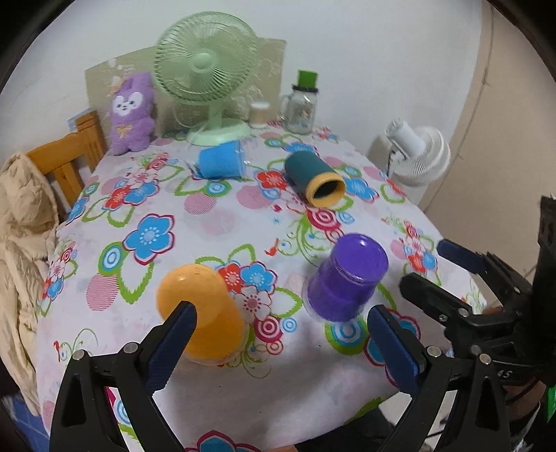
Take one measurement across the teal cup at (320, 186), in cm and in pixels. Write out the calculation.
Physical span: about 11.6 cm
Opposite edges: (287, 157), (338, 202)
Span in pixels = sqrt((338 - 287)^2 + (202 - 157)^2) = 68 px
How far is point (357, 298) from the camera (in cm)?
17.8
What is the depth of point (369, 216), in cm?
33.5
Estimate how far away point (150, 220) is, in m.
0.282
